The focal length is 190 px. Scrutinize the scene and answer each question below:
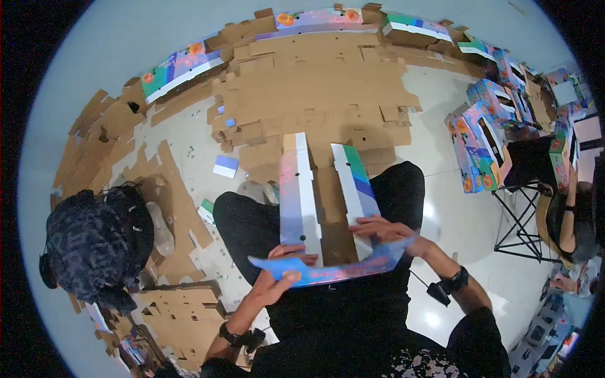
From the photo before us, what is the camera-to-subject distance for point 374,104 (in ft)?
2.264

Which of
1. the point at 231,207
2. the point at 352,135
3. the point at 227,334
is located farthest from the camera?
the point at 352,135

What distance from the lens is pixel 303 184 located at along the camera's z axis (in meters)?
0.536

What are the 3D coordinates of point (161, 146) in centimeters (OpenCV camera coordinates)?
(-82.3, -28.9, 78.1)

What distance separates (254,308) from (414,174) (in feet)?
1.905

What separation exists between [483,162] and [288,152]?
2.909 feet

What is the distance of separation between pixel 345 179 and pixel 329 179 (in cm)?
16.0

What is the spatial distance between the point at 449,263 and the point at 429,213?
1.910ft

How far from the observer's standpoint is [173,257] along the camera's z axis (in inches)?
29.83

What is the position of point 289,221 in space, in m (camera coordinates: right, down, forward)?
(-0.059, 0.053, 0.478)

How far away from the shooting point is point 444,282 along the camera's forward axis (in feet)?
1.087

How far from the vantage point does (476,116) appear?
1.988 ft

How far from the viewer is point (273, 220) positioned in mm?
584

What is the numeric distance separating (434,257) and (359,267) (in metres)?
0.168

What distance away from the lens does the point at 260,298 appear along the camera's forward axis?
1.098ft

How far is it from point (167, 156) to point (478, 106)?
5.290ft

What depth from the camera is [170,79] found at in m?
0.593

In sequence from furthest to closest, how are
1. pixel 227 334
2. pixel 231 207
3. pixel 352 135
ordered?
1. pixel 352 135
2. pixel 231 207
3. pixel 227 334

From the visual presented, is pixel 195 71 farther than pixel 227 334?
Yes

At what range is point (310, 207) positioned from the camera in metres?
0.494

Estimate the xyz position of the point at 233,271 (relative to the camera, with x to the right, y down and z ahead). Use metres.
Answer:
(-0.355, 0.317, 0.769)

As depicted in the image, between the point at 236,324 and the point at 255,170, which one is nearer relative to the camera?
the point at 236,324
